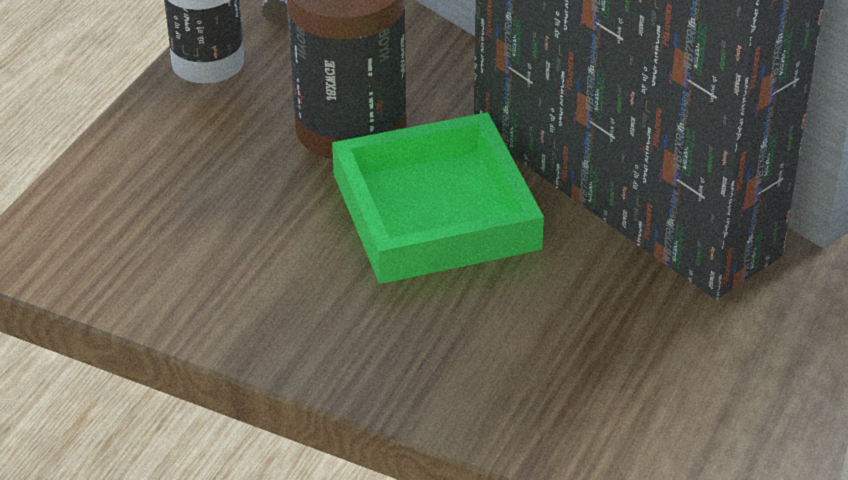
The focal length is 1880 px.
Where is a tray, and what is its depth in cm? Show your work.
Position in the image: (436, 197)
Endpoints: (351, 214), (522, 178)
Apparent span = √((522 − 351)² + (214 − 178)²) = 175 px
True span ≈ 9.2 cm
Distance = focal length × true span / apparent span = 1880 × 9.2 / 175 = 98.8 cm
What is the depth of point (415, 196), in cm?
101.3
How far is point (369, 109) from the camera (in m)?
1.02
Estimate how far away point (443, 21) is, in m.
1.14
